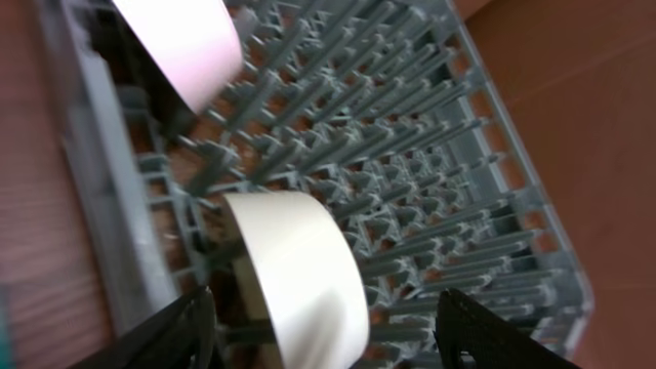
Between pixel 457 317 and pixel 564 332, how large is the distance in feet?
1.35

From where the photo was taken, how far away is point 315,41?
39.1cm

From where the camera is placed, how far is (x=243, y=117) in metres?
0.27

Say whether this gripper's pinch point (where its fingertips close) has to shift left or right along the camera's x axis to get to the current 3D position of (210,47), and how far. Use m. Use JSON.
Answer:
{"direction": "left", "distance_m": 0.064}

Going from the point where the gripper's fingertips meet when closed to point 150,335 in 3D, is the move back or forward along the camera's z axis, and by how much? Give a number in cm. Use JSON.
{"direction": "back", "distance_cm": 3.0}

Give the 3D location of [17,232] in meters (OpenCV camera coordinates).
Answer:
(-0.183, 0.029, 0.196)

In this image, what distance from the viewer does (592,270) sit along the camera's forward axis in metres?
0.58

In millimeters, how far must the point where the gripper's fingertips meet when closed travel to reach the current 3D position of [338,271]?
74

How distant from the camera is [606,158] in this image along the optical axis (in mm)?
552

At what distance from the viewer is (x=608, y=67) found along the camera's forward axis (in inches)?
21.08

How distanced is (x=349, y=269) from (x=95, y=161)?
149mm

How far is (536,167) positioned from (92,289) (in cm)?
69.8

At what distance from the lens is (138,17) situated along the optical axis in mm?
156

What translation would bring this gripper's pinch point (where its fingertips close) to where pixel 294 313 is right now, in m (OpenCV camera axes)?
(-0.013, 0.022, 0.050)

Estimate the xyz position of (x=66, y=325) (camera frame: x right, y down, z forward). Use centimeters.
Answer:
(-15.2, 8.4, 19.3)

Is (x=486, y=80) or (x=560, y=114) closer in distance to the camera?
(x=486, y=80)

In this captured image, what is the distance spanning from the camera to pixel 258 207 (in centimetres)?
17.0

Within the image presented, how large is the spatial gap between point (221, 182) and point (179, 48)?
120 mm

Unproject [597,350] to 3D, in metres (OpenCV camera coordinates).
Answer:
(0.488, 0.299, 0.591)

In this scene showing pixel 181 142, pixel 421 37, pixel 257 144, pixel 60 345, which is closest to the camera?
pixel 60 345

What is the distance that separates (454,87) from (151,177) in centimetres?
42.4

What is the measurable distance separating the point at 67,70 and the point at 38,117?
0.216 feet

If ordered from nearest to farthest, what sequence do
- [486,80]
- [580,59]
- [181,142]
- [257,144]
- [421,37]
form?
[181,142] < [257,144] < [486,80] < [421,37] < [580,59]

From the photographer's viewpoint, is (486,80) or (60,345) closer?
(60,345)

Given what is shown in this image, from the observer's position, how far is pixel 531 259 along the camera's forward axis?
46.1 centimetres

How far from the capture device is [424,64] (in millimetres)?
496

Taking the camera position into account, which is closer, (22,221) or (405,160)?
(22,221)
